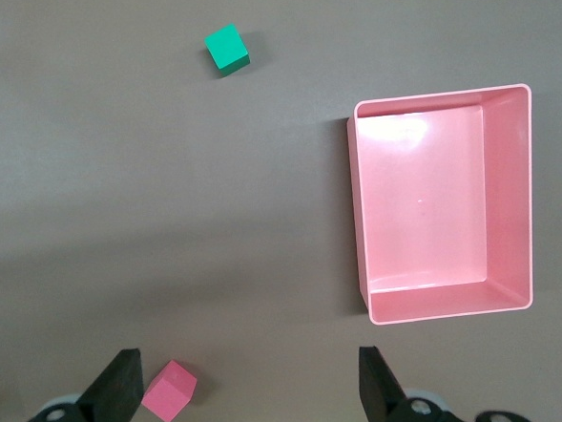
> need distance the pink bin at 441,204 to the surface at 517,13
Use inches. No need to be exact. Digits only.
12
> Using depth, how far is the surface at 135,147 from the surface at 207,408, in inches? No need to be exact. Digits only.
19
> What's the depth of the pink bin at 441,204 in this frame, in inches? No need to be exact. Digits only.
24
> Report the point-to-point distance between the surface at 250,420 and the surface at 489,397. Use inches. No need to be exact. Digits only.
17
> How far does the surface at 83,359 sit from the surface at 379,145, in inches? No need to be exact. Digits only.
25
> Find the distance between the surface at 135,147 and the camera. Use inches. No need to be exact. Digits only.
24
